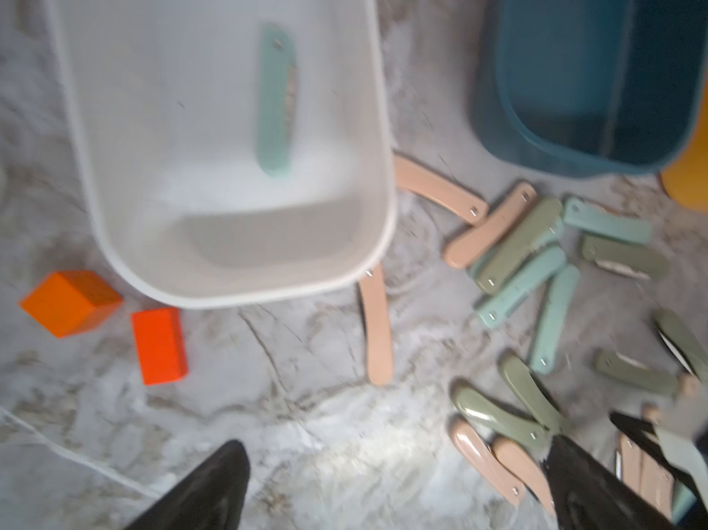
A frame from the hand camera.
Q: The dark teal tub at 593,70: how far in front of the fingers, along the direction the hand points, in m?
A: The dark teal tub at 593,70 is 0.259 m ahead.
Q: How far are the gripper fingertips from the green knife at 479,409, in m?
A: Around 0.195 m, I'd say.
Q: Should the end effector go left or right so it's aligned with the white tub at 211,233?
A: The white tub at 211,233? left.
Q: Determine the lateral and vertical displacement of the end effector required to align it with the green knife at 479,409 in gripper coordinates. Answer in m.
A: You'd move 0.072 m right and 0.128 m down.
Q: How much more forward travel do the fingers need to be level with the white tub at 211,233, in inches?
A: Estimated 6.1 in.
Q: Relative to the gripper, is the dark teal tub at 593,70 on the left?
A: No
